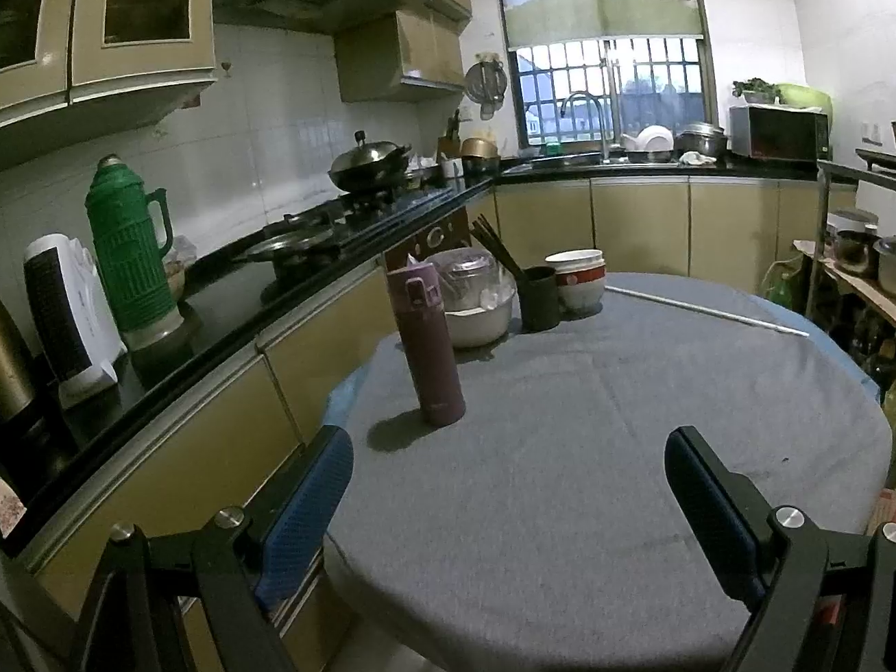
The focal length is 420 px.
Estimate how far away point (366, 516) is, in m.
0.425
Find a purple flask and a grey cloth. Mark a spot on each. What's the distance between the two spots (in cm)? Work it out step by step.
Purple flask: pixel (413, 285), depth: about 48.3 cm
Grey cloth: pixel (519, 542), depth: about 37.9 cm
Difference in the image plane: about 28.9 cm
Depth difference = 48.3 - 37.9 = 10.4 cm
Distance = sqrt(difference in the image plane^2 + depth difference^2) = sqrt(28.9^2 + 10.4^2) = 30.7 cm
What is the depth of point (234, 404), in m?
0.550
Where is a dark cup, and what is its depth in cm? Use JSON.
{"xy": [539, 300], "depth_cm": 78.0}
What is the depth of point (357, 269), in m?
0.890
